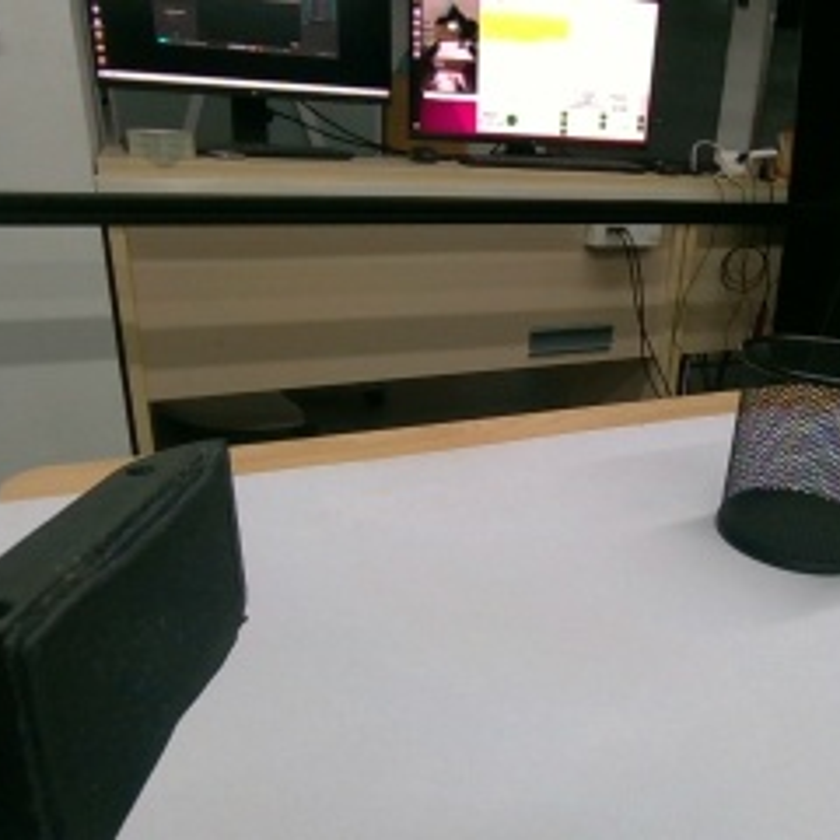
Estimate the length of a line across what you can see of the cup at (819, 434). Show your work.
True span: about 12.4 cm
Edge pixels: (793, 569), (839, 339)
Span in pixels = sqrt((839 - 793)^2 + (569 - 339)^2) = 235 px
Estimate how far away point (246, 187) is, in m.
1.266
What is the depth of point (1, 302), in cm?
120.5
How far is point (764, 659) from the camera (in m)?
0.300
